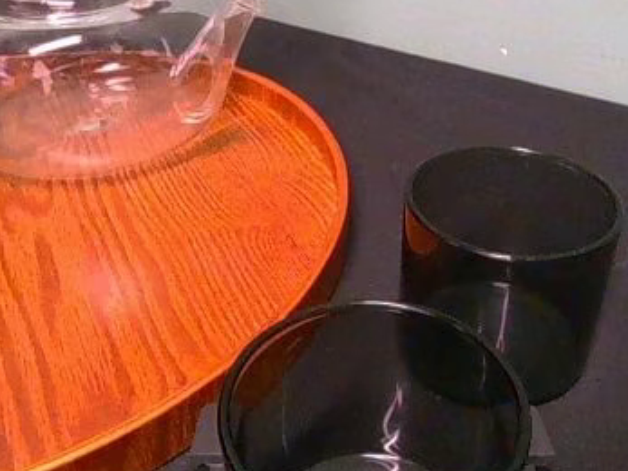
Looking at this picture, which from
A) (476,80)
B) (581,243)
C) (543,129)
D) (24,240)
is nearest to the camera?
(581,243)

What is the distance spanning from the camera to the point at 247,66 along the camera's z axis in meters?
0.472

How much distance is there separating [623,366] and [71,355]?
18.6 cm

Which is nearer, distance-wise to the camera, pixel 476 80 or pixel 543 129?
pixel 543 129

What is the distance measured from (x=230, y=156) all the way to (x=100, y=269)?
0.098m

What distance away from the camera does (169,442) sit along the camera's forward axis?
8.29 inches

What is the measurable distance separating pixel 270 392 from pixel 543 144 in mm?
241

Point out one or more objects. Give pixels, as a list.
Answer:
- dark smoky glass (377,410)

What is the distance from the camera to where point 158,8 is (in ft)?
1.037

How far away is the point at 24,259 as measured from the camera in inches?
11.54

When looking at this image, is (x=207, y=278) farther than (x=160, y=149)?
No

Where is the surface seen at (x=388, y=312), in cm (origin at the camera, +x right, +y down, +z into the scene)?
(1.9, 2.0, 18.4)

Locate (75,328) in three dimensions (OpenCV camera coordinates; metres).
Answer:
(-0.085, 0.033, 0.258)

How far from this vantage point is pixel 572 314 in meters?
0.205

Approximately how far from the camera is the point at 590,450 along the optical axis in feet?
0.684

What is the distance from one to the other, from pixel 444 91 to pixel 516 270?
25.1 centimetres

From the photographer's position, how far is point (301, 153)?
1.168 ft

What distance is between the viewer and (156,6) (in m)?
0.316
